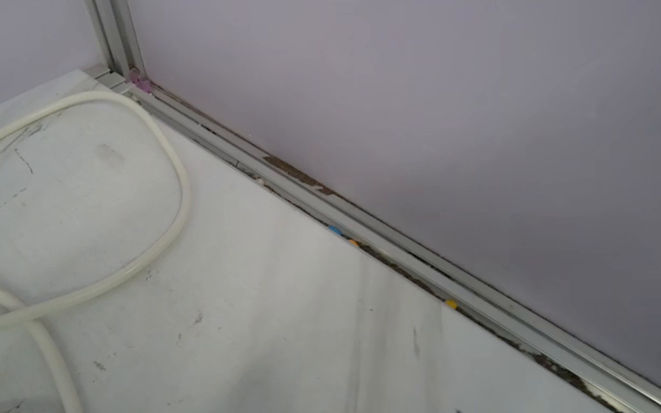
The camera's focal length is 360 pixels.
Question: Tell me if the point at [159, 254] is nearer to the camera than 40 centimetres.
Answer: yep

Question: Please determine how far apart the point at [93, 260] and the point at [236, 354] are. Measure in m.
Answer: 0.112 metres

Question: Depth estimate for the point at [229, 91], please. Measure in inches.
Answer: 13.5 inches

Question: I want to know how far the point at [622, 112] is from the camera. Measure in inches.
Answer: 8.2 inches

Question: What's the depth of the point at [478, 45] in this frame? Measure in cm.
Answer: 22.3 centimetres

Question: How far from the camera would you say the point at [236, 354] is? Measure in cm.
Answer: 18.9 centimetres

